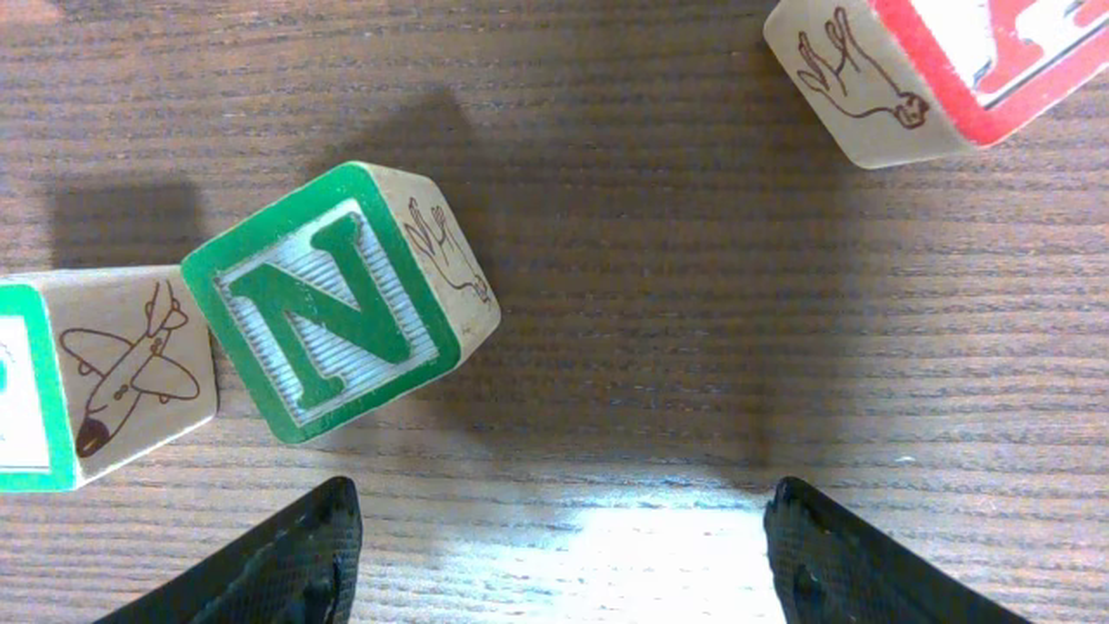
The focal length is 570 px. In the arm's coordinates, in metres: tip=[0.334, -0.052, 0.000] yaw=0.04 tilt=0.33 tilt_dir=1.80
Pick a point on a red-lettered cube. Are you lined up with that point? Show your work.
Red-lettered cube: pixel (938, 70)
Where the gripper would land: (556, 483)
Error right in the picture ≈ 0.045 m
Error up in the picture ≈ 0.064 m
Picture right, in the arm's axes = (cos(yaw), sin(yaw)) = (cos(0.04), sin(0.04)) = (0.999, 0.040)
Picture up, in the arm's axes = (-sin(yaw), cos(yaw)) = (-0.040, 0.999)
Move = error right × picture right + error up × picture up = 0.045 × (0.999, 0.040) + 0.064 × (-0.040, 0.999) = (0.042, 0.066) m
Target = tip + move = (0.334, -0.052) + (0.042, 0.066) = (0.376, 0.014) m
Length of the move = √(0.042² + 0.066²) = 0.078 m
Lined up (within 0.02 m)? 0.078 ≥ 0.02, so no
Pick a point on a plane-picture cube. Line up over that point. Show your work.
Plane-picture cube: pixel (104, 375)
Where the gripper would land: (556, 483)
Error right in the picture ≈ -0.066 m
Error up in the picture ≈ 0.025 m
Picture right, in the arm's axes = (cos(yaw), sin(yaw)) = (cos(0.04), sin(0.04)) = (0.999, 0.040)
Picture up, in the arm's axes = (-sin(yaw), cos(yaw)) = (-0.040, 0.999)
Move = error right × picture right + error up × picture up = -0.066 × (0.999, 0.040) + 0.025 × (-0.040, 0.999) = (-0.067, 0.022) m
Target = tip + move = (0.334, -0.052) + (-0.067, 0.022) = (0.267, -0.030) m
Length of the move = √((-0.067)² + 0.022²) = 0.071 m
Already lined up (within 0.02 m)? 0.071 ≥ 0.02, so no
